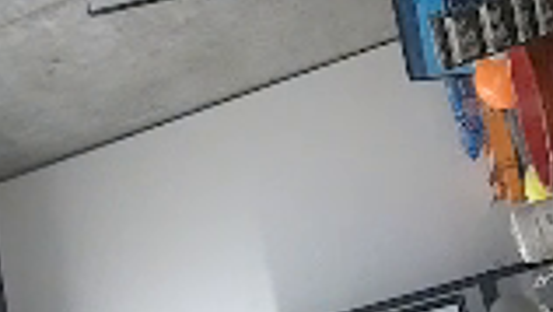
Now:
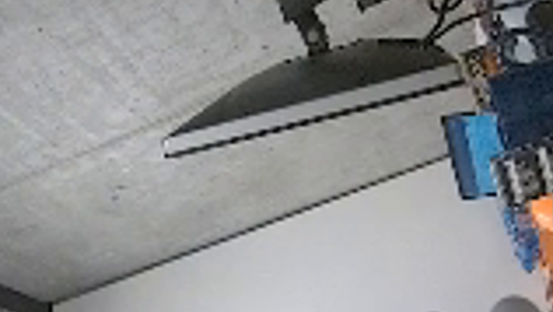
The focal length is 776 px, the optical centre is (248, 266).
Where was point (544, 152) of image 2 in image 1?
[485, 8]
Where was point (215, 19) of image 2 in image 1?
out of view
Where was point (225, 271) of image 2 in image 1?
[169, 154]
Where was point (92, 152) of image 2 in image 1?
[24, 20]
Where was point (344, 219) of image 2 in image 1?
[292, 101]
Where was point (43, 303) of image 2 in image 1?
out of view
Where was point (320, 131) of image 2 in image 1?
out of view
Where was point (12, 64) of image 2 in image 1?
out of view
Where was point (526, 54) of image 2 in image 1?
out of view
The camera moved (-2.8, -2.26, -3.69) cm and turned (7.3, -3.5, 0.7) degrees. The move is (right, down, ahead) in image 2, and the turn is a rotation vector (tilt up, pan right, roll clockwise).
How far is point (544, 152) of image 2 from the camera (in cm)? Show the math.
In image 1: (485, 8)
Lens distortion: small, but non-square pixels can throw off triangulation
Depth by eye ~ 71.4 cm
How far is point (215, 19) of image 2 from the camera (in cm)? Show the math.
In image 1: out of view, so can't triangulate
Depth by eye ~ 159.5 cm
